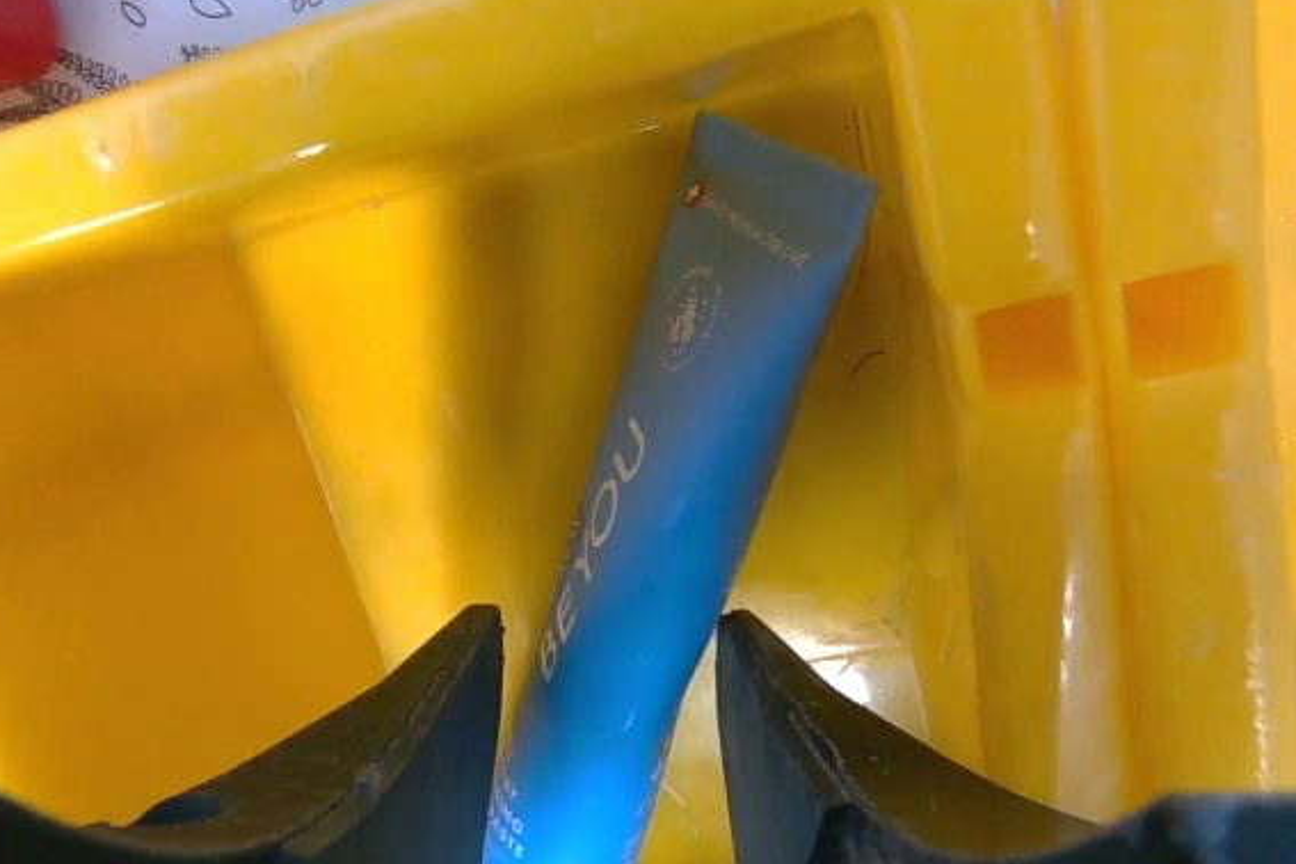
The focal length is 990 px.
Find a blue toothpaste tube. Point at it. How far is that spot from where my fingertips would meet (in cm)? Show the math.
Where the fingertips would meet: at (607, 633), depth ≈ 14.9 cm
Blue toothpaste tube: at (769, 213), depth ≈ 11.3 cm
Forward = object depth − fingertip depth = 11.3 − 14.9 = -3.6 cm
Right of the fingertips ≈ 1.9 cm
Down from the fingertips ≈ -5.2 cm
Total distance = √(forward² + right² + down²) = √((-3.6)² + 1.9² + (-5.2)²) = 6.6 cm
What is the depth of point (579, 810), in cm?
14.5
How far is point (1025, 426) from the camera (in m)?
0.071
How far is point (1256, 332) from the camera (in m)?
0.064
